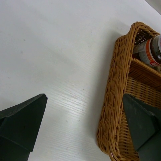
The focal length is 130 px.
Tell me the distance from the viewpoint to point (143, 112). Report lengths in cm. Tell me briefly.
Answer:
It's roughly 9.1 centimeters from the lens.
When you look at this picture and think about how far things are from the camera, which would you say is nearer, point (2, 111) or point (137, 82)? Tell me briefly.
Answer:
Point (2, 111).
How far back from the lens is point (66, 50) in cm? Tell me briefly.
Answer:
The depth is 26.7 centimeters.
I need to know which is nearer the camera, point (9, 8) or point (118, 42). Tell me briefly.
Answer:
point (9, 8)
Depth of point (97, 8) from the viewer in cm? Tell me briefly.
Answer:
Roughly 32.5 centimeters from the viewpoint.
